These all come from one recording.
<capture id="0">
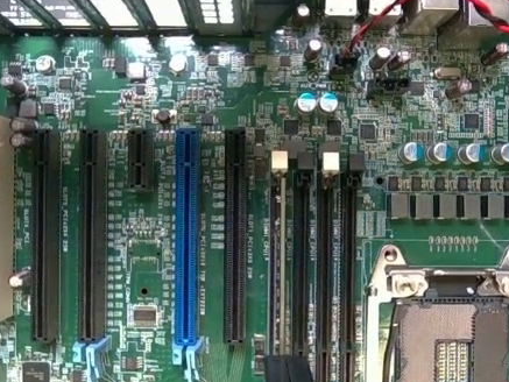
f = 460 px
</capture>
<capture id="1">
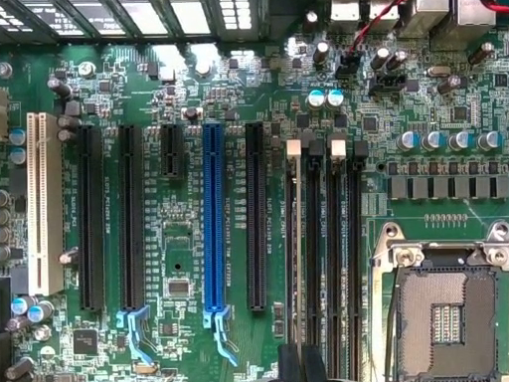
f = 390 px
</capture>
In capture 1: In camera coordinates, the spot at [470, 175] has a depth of 7.5 inches.
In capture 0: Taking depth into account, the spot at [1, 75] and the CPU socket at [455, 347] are 9.2 inches apart.
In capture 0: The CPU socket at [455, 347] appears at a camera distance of 7.8 inches.
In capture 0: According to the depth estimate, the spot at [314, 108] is 7.9 inches from the camera.
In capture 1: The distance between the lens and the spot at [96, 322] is 7.7 inches.
